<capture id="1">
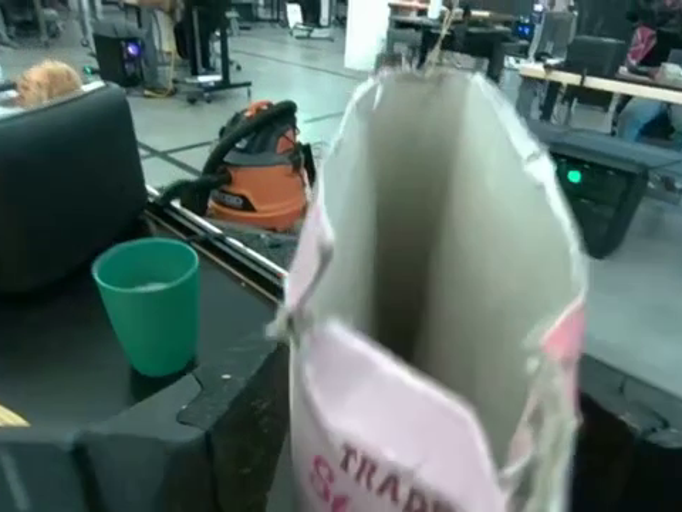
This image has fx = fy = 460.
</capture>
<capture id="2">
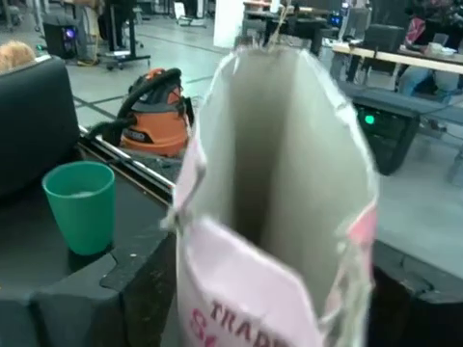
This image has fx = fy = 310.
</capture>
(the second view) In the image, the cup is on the left.
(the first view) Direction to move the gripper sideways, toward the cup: left.
